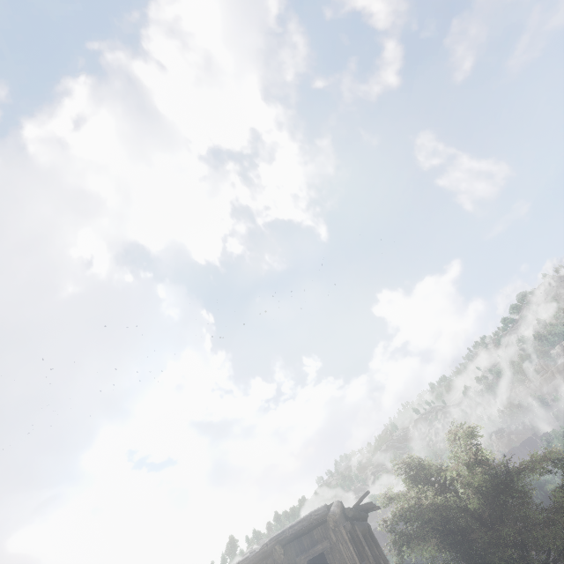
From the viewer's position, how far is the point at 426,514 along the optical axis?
17.5 m

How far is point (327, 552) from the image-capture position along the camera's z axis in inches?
385

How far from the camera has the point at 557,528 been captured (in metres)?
16.2

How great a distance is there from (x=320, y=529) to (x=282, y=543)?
1504mm

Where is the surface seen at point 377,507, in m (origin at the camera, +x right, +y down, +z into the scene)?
(4.94, 11.63, 14.57)

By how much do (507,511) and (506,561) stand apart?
344 cm

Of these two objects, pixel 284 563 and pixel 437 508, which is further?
pixel 437 508

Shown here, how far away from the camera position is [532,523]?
18.5 m

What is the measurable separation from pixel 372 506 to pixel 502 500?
10345 mm

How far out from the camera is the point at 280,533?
10602mm

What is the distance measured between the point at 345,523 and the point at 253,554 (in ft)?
12.1

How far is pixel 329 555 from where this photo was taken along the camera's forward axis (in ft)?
31.9

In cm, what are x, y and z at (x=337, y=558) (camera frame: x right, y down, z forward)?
(191, 944, 963)

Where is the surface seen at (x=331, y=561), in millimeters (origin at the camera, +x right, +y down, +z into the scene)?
(1695, 9527, 9602)

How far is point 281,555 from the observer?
33.3 feet

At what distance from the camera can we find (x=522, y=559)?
1722cm

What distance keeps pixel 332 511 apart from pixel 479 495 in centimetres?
1214

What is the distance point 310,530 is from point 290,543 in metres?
0.88

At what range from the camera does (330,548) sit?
388 inches
